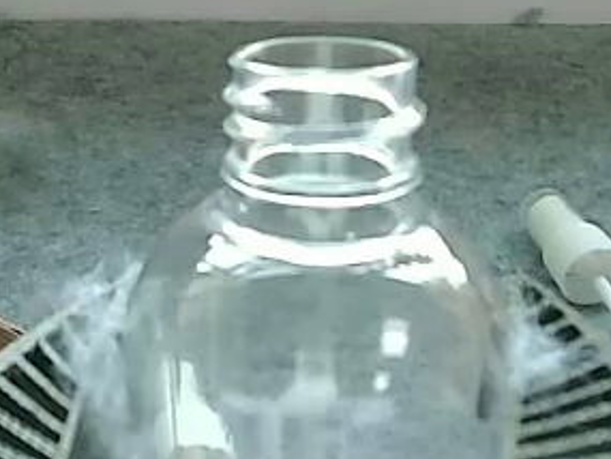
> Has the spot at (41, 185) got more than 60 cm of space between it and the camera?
No
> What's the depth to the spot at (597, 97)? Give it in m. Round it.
0.44 m
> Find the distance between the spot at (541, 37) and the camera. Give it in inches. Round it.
19 in
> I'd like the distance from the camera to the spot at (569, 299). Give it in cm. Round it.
33 cm
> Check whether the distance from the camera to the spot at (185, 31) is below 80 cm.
Yes
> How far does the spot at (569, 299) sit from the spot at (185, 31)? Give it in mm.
217 mm
